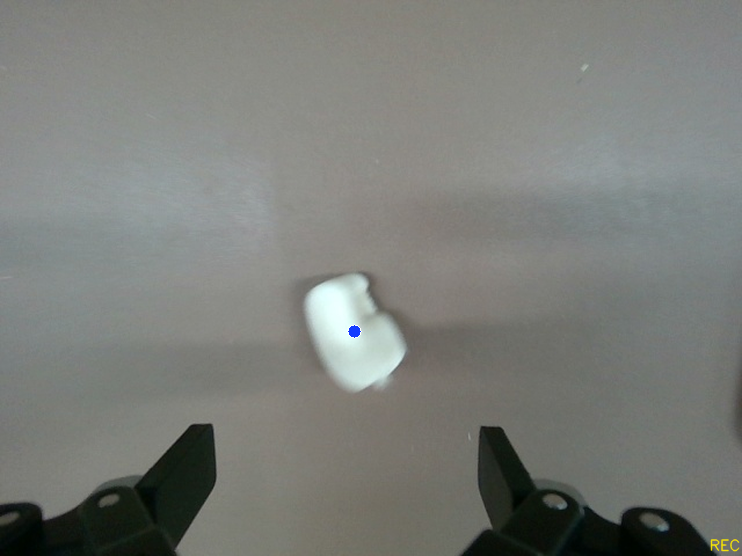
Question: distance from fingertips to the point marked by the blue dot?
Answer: About 120 millimeters

